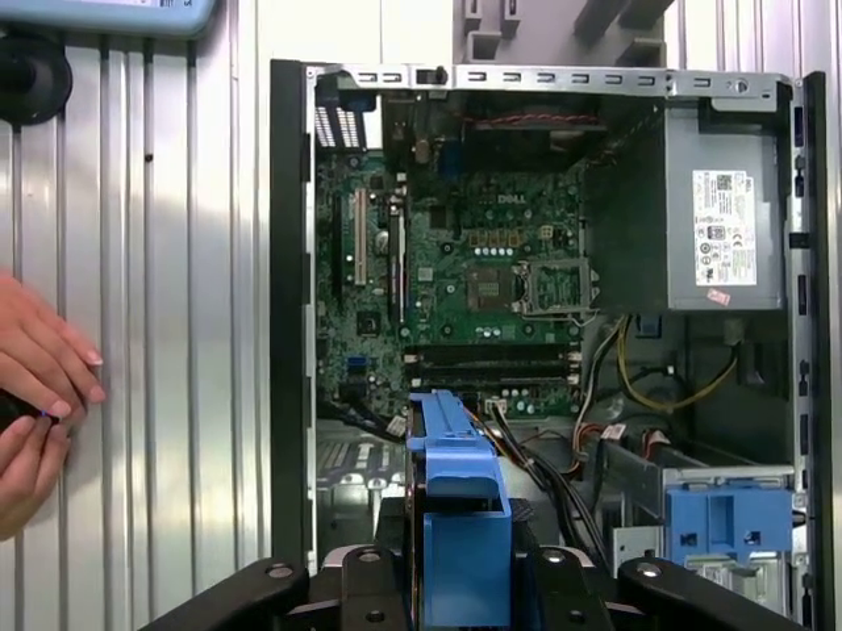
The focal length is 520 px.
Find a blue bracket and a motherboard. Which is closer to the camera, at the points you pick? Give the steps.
Blue bracket: pixel (466, 535), depth ≈ 12.4 cm
Motherboard: pixel (454, 279), depth ≈ 48.6 cm
Compare the depths: 12.4 < 48.6
Closer: blue bracket
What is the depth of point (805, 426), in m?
0.340
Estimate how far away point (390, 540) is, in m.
0.128
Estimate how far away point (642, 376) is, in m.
0.500
